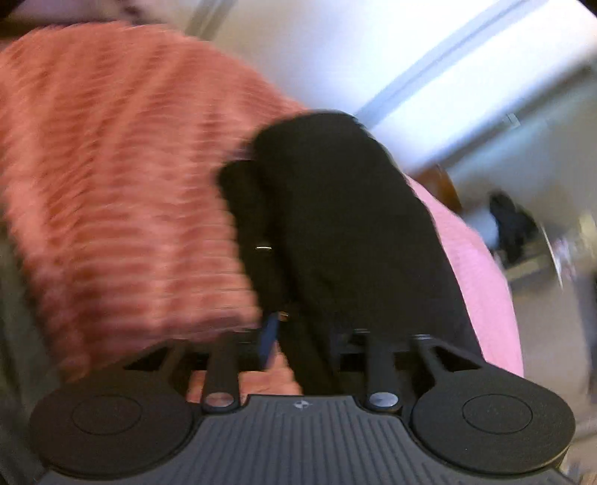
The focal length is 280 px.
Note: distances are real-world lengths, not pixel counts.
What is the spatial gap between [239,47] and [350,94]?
0.547 metres

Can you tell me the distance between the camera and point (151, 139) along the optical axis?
201 mm

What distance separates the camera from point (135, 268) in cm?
16.3

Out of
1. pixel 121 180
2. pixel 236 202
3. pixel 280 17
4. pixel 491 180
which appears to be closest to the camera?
pixel 121 180

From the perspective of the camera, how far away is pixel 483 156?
2284 mm

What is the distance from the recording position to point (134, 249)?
16.7cm

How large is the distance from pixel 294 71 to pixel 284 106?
0.899 metres

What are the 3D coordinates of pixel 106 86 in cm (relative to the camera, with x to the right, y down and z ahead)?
(-17.8, -15.0, 17.0)

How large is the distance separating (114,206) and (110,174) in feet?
0.094

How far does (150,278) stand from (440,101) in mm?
1429

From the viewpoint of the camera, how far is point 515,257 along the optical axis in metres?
1.673

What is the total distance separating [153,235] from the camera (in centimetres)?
18.1

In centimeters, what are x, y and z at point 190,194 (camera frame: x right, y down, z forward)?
(-9.2, -4.7, 21.2)

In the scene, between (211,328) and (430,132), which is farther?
(430,132)

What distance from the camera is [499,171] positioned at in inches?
82.81

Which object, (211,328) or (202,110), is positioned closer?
(211,328)

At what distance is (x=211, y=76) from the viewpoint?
0.263 m

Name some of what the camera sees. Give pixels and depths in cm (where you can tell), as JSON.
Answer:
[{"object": "black pants", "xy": [336, 231]}, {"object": "pink ribbed bedspread", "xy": [112, 168], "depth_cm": 17.2}]
